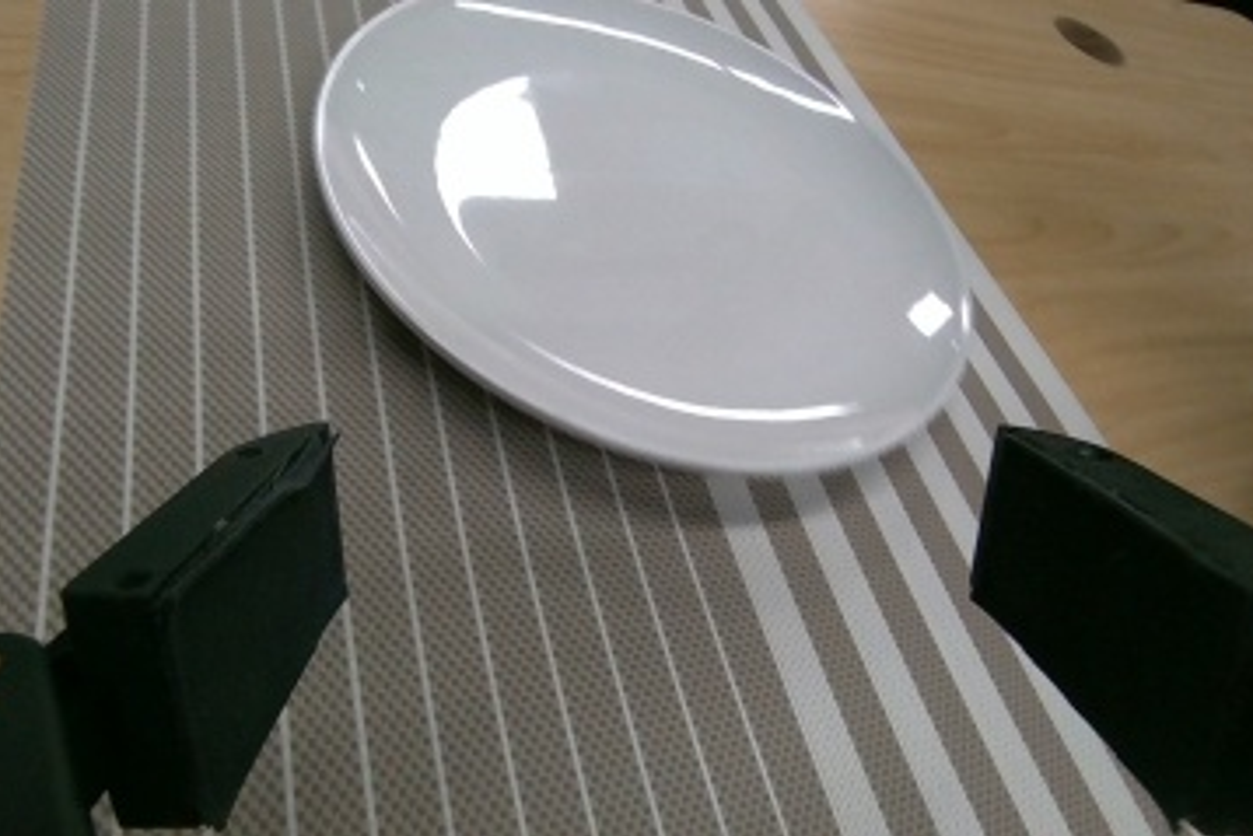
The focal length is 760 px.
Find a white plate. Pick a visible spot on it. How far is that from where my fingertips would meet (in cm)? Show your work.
Where the fingertips would meet: pixel (656, 470), depth ≈ 11.4 cm
White plate: pixel (649, 236), depth ≈ 23.7 cm
Ahead = object depth − fingertip depth = 23.7 − 11.4 = 12.3 cm
Right of the fingertips ≈ 0.8 cm
Down from the fingertips ≈ -6.5 cm
Straight-line distance = √(ahead² + right² + down²) = √(12.3² + 0.8² + (-6.5)²) = 13.9 cm
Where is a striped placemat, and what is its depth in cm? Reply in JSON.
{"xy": [645, 652], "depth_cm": 16.2}
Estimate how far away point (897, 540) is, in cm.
19.8
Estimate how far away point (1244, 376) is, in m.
0.296
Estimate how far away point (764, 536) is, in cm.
18.7
